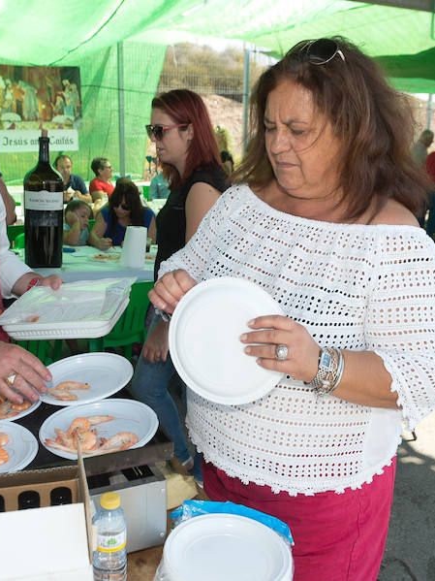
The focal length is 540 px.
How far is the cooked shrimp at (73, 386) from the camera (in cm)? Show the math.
Opposite edges: (55, 387), (90, 387)
Real size: about 11.0 cm
Size in pixels = 90 - 55 = 35 px
Depth = focal length * real size / size in pixels = 540 * 11.0 / 35 = 169.7 cm
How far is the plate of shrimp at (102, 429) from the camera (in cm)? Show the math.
Opposite edges: (38, 439), (156, 417)
Real size: about 31.4 cm
Size in pixels = sqrt((156 - 38)^2 + (439 - 417)^2) = 120 px
Depth = focal length * real size / size in pixels = 540 * 31.4 / 120 = 141.3 cm
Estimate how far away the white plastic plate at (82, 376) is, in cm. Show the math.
Opposite edges: (41, 397), (131, 378)
Real size: about 30.5 cm
Size in pixels = sqrt((131 - 41)^2 + (397 - 378)^2) = 92 px
Depth = focal length * real size / size in pixels = 540 * 30.5 / 92 = 179.0 cm
